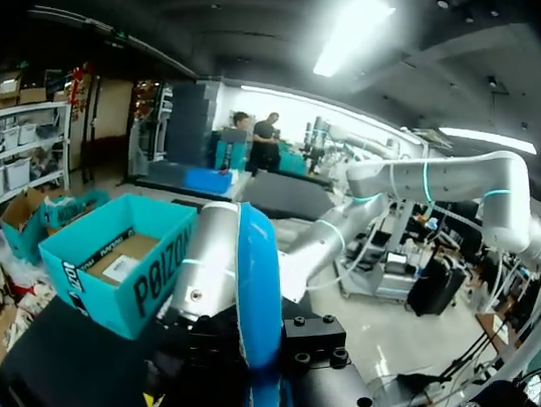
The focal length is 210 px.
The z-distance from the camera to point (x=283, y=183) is 2153 mm.
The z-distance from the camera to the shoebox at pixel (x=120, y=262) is 508 mm.
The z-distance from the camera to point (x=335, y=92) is 3970 mm.
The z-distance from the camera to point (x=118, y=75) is 2479 mm.
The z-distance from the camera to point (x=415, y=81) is 2335 mm.
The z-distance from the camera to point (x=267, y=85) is 4133 mm.
